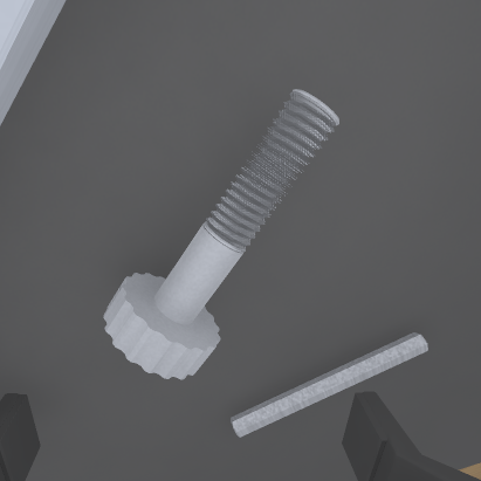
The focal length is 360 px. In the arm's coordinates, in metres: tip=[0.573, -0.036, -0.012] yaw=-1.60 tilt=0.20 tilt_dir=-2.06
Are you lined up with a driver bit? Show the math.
Driver bit: at (329, 384)
Where the gripper would land: (184, 379)
Gap right in the picture ≈ 0.054 m
Gap up in the picture ≈ -0.006 m
Picture right, in the arm's axes = (cos(yaw), sin(yaw)) = (cos(-1.60), sin(-1.60)) = (-0.029, -1.000)
Picture up, in the arm's axes = (-sin(yaw), cos(yaw)) = (1.000, -0.029)
Move = gap right × picture right + gap up × picture up = 0.054 × (-0.029, -1.000) + (-0.006) × (1.000, -0.029) = (-0.008, -0.054) m
Target = tip + move = (0.573, -0.036) + (-0.008, -0.054) = (0.565, -0.090) m
Length of the move = √((-0.008)² + (-0.054)²) = 0.055 m
Lined up (within 0.02 m)? 0.055 ≥ 0.02, so no
